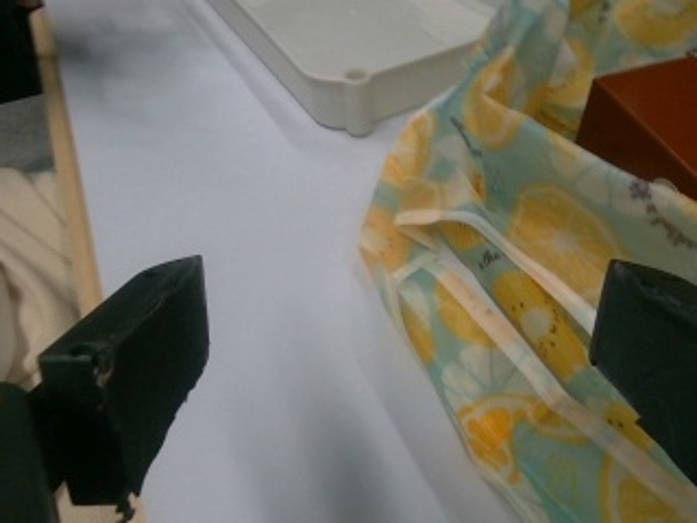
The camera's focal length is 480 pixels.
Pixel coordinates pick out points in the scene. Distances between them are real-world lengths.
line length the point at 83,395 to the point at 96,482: 1.4cm
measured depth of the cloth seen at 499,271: 18.9cm
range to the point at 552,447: 15.3cm
